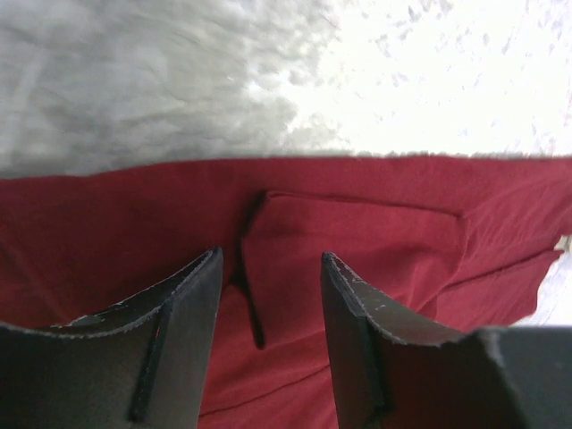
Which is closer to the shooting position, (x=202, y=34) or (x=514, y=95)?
(x=202, y=34)

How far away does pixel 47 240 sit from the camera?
99 millimetres

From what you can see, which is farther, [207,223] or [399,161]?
[399,161]

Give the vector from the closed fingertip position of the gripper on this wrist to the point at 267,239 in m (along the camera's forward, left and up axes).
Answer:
(0.010, 0.002, 0.007)

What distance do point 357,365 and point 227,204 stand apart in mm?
84

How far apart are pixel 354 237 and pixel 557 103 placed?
10.24 inches

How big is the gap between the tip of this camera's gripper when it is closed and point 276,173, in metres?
0.036

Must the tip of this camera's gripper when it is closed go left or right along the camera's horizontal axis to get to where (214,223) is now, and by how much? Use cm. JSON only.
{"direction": "left", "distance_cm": 2.2}

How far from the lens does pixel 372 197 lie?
0.195 metres

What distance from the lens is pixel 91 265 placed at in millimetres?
110

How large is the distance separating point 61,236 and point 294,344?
5.49 inches

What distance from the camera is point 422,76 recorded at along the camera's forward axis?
19.1 centimetres

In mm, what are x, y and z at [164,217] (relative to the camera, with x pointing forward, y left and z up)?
(123, 42, 0)

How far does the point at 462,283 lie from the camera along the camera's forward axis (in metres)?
0.343

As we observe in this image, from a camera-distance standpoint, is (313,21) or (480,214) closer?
(313,21)

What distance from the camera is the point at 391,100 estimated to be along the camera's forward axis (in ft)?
0.606

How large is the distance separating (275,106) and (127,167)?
0.064 meters

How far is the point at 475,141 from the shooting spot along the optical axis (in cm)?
25.3

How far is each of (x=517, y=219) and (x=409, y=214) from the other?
214mm

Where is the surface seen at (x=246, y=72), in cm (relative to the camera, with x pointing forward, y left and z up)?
(13.2, 1.5, 5.5)

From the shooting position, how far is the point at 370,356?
63 mm

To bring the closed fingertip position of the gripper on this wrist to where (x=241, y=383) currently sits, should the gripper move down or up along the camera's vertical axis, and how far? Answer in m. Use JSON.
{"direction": "down", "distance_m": 0.073}

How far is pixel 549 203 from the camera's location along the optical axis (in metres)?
0.389

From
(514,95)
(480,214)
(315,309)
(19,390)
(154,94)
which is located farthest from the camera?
(480,214)

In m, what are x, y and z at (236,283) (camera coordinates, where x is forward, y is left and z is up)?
(0.158, 0.022, -0.030)

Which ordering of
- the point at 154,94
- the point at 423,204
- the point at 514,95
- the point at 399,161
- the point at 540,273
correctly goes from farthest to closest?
1. the point at 540,273
2. the point at 514,95
3. the point at 423,204
4. the point at 399,161
5. the point at 154,94
